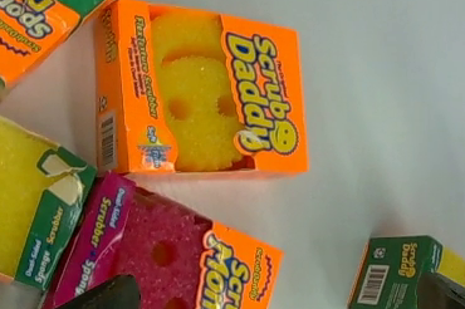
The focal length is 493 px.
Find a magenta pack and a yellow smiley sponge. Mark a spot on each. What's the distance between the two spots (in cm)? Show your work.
Magenta pack: pixel (172, 304), depth ≈ 29.2 cm
Yellow smiley sponge: pixel (197, 92), depth ≈ 31.0 cm
Gap across the image ≈ 13.2 cm
Depth gap = 31.0 - 29.2 = 1.8 cm
Straight-line distance = √(gap across the image² + depth gap²) = √(13.2² + 1.8²) = 13.3 cm
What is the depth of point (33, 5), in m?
0.244
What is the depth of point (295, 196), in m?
0.398
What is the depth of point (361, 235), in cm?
43.8
